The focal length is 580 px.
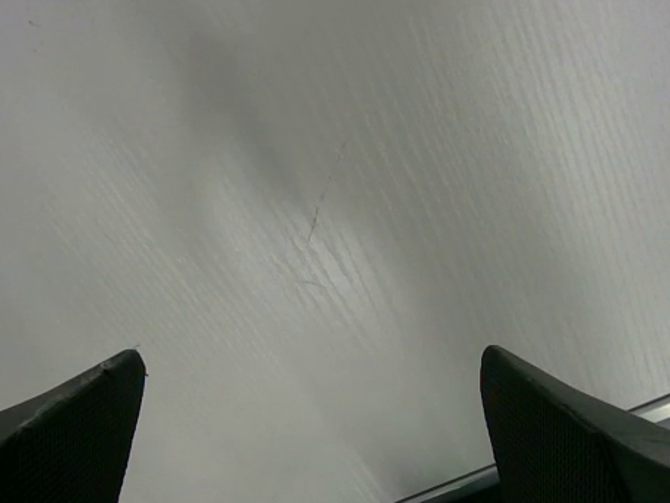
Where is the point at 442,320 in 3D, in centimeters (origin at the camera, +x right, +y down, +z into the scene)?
(4.7, 3.1, 25.2)

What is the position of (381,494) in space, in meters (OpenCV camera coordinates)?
(0.024, 0.126, 0.290)

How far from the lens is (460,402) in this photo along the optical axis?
0.270 m

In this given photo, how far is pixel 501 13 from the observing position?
207 mm

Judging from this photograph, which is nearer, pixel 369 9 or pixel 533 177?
pixel 369 9

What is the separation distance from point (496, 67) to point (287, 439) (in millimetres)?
188

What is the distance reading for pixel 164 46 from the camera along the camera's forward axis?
206 millimetres

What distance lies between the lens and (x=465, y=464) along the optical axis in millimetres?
284

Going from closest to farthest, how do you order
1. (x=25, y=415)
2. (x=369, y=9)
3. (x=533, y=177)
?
(x=25, y=415)
(x=369, y=9)
(x=533, y=177)

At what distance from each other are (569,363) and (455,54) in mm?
147

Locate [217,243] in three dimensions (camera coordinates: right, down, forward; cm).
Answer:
(-4.8, -0.3, 23.5)

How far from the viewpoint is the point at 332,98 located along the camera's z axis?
8.48 inches

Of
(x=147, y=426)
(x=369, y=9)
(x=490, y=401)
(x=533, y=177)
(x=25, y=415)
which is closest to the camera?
(x=25, y=415)

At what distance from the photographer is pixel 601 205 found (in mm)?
235

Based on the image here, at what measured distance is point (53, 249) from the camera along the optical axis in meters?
0.233

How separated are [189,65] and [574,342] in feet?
0.655

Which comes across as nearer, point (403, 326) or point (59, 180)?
point (59, 180)

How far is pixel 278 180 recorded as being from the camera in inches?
8.89

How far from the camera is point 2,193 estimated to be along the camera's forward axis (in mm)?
224

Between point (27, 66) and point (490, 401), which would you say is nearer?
point (490, 401)

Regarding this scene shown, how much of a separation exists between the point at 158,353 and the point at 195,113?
0.108 meters

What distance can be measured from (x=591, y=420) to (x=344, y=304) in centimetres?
15.5

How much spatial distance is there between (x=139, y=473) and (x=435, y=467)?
0.491ft
